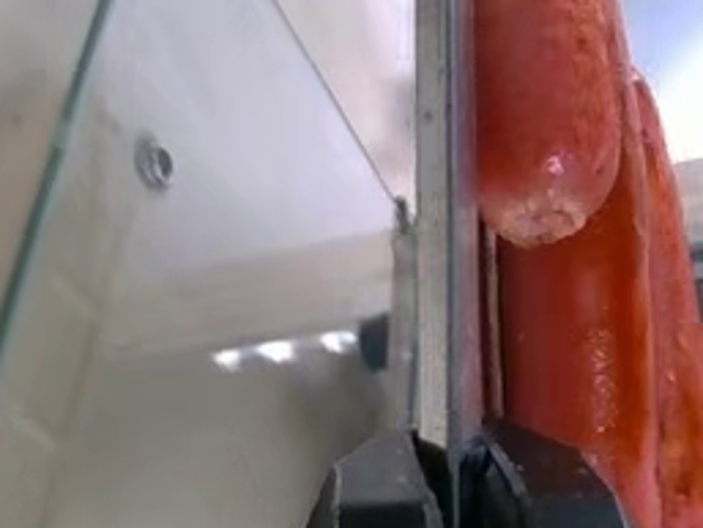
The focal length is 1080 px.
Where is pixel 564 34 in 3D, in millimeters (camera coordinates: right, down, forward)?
(21, -22, 108)

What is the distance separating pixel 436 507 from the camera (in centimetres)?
7.7

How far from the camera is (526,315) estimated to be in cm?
11.1

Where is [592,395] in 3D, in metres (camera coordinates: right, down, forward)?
(0.024, 0.013, 0.108)

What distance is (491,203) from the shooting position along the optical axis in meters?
0.103

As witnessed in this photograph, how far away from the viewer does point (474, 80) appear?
0.108m

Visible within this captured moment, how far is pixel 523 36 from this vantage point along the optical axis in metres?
0.108

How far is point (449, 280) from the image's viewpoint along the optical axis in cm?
10.1

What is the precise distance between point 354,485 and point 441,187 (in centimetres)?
3.2

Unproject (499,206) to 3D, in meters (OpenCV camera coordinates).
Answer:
(0.014, -0.005, 0.102)

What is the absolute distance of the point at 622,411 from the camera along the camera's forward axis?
108 millimetres

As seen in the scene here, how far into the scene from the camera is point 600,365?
0.358 ft

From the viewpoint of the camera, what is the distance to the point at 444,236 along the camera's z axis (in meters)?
0.101
